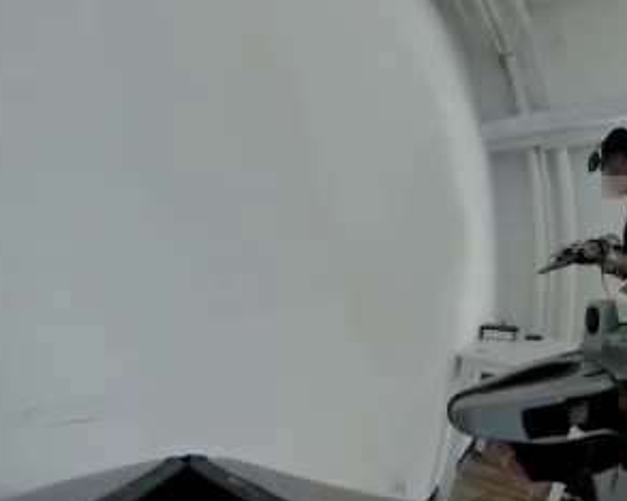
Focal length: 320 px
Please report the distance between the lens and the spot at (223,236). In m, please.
The spot at (223,236) sits 0.466 m from the camera.
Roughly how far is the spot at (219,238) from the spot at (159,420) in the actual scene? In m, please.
Measured point to point, the spot at (219,238) and the spot at (159,420) are 0.274 m apart.
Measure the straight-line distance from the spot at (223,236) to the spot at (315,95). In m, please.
The 3D distance between the spot at (223,236) and the spot at (315,95) comes to 0.408 m.
